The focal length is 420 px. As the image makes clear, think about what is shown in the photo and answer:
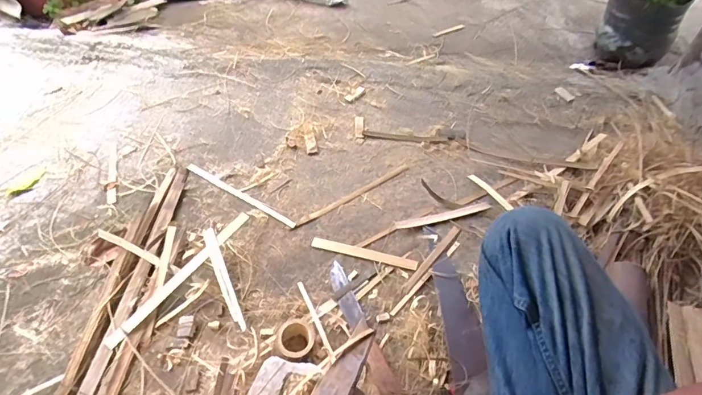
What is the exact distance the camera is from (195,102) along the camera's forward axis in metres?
1.234

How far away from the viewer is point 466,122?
1179mm

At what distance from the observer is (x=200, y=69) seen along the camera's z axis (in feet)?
4.395

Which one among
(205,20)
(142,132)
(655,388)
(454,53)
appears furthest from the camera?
(205,20)

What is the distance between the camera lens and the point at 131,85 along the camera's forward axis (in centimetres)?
127.9

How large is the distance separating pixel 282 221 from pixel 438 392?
0.477 m

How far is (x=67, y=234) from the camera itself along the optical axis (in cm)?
92.6

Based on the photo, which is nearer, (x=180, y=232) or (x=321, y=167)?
(x=180, y=232)

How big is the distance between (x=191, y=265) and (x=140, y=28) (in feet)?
3.843

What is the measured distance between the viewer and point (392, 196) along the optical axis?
1.010 meters

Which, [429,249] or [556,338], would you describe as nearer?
[556,338]

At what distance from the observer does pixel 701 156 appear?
3.062ft

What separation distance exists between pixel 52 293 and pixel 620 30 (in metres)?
1.689

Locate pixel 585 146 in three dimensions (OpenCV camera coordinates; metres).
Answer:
(0.582, -0.127, 1.056)

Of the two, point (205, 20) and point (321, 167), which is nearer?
point (321, 167)

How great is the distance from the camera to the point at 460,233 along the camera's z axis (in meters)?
0.932

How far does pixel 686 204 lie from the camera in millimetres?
831

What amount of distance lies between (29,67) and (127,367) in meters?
1.125

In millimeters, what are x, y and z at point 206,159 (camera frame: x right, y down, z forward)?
(-369, -98, 1088)

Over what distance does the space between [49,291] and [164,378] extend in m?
0.326

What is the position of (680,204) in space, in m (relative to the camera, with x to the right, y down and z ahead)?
(0.652, 0.014, 0.840)

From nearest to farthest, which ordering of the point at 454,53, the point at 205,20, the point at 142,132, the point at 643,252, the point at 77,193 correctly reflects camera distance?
the point at 643,252
the point at 77,193
the point at 142,132
the point at 454,53
the point at 205,20

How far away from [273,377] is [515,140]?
2.807 feet
